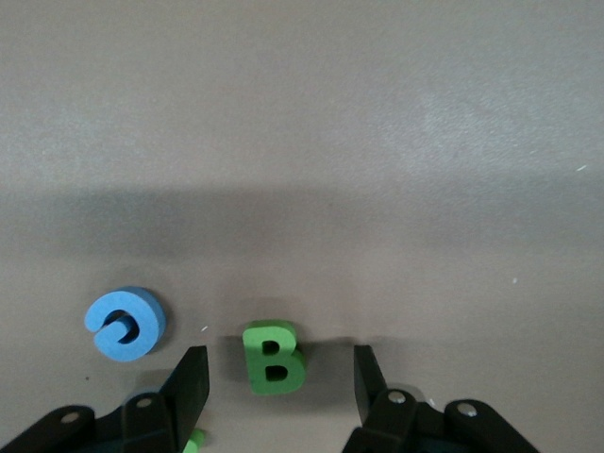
Taking 30 centimeters as the threshold, is point column 478, row 163 beyond it from the camera? (Y/N)
Answer:
N
what depth is point column 438, row 343 at
Measure in centimeters.
Answer:
15.9 centimeters
camera to point column 44, row 275 distance pls
Measure in centimeters.
Answer:
16.2 centimeters
Length of the straight line joining point column 192, row 91 and point column 478, row 163? Measure in centimeters.
Answer:
12.1 centimeters
I want to know how far point column 261, row 268 is from the camera. Measure in centimeters.
Answer:
15.8 centimeters
what is distance of point column 192, row 91 to the camera
Measure in centimeters.
Answer:
14.9 centimeters
How far does the camera sit from point column 572, row 119? Measure in centimeters.
Answer:
14.5 centimeters
From the viewpoint of this shot, is point column 187, row 327 under 36 centimeters away? (Y/N)
Answer:
Y
